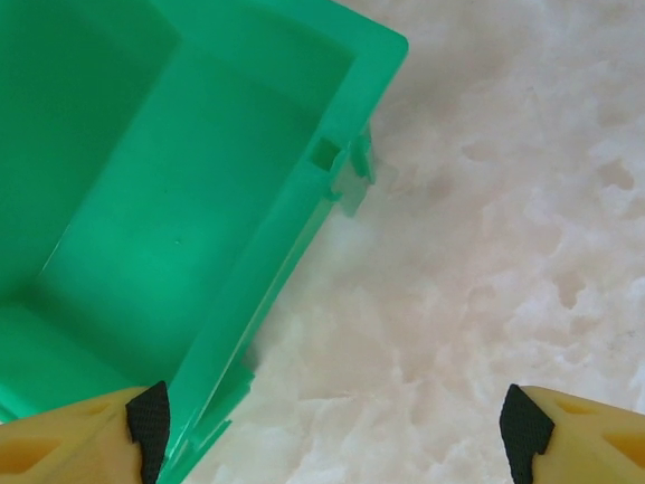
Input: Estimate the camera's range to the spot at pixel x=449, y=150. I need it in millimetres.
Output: 181 mm
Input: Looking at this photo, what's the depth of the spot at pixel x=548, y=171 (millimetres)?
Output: 175 mm
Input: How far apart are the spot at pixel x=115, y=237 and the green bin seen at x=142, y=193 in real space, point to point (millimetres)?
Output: 23 mm
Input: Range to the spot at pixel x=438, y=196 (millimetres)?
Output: 181 mm
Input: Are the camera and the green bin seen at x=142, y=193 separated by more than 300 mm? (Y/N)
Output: N
